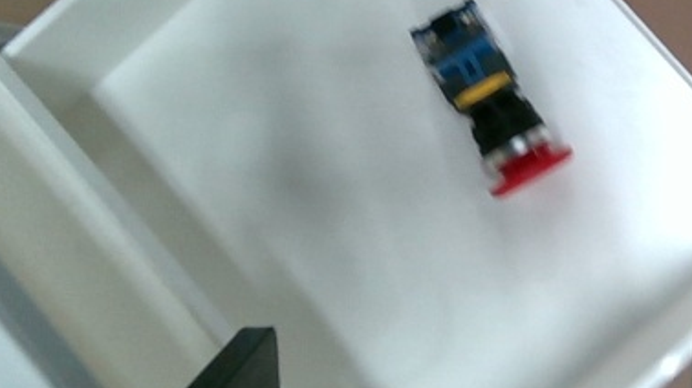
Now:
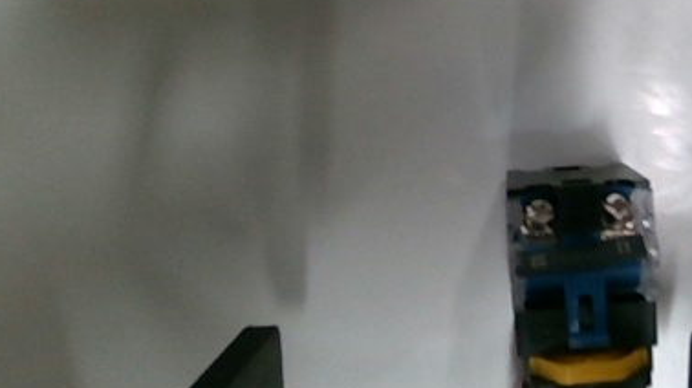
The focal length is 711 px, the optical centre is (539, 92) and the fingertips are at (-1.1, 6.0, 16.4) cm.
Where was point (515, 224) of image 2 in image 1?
[423, 51]
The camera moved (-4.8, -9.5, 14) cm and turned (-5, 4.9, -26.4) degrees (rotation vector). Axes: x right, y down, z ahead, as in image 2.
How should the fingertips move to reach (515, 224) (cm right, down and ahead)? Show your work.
In image 1: (423, 51)
Lens distortion: small
Corrected for the turn = (423, 51) rotated by (5, -4.9, 26.4) degrees = (406, -74)
Shift in y = -74 - 224 = -298 px
Pixels from centre = -74 - 92 = -166 px
Depth = (focal length * move down - pixels from centre * move ahead) / shift = (711 * (-9.5) - (-166) * 14) / (-298) = (-6754.5 - (-2324)) / (-298) = -4430.5 / (-298) = 14.9 cm
Right of the camera = (x - centre x) * depth / focal length = (515 - 539) * 14.9 / 711 = -0.5 cm
Down from the camera = (y - centre y) * depth / focal length = (224 - 92) * 14.9 / 711 = 2.8 cm
Offset = (right, down, depth) - fingertips = (-0.5, 2.8, 14.9) - (-1.1, 6.0, 16.4) = (0.6, -3.2, -1.5) cm
Would the fingertips close on that exact spot? no
